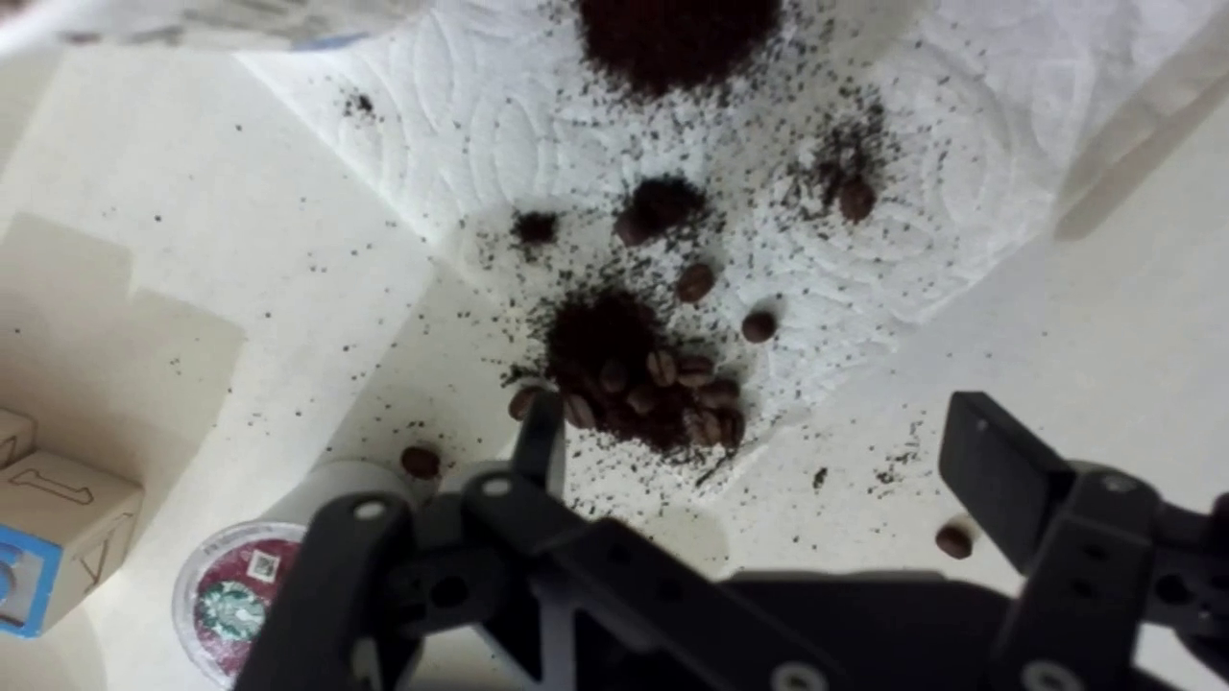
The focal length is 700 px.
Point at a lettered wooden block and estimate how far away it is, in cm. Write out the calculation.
Location: (68, 524)
Edge pixels: (72, 459), (72, 610)
Apparent size = 610 − 459 = 151 px
Real size ≈ 4.0 cm
Depth = focal length × real size / apparent size = 700 × 4.0 / 151 = 18.5 cm
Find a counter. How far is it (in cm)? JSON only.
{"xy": [316, 260], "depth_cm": 17.9}
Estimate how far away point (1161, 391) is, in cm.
18.9
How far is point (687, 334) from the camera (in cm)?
18.4
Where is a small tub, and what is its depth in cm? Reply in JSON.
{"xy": [230, 609], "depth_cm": 15.4}
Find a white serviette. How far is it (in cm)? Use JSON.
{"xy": [922, 230], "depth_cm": 17.6}
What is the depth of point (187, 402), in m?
0.190
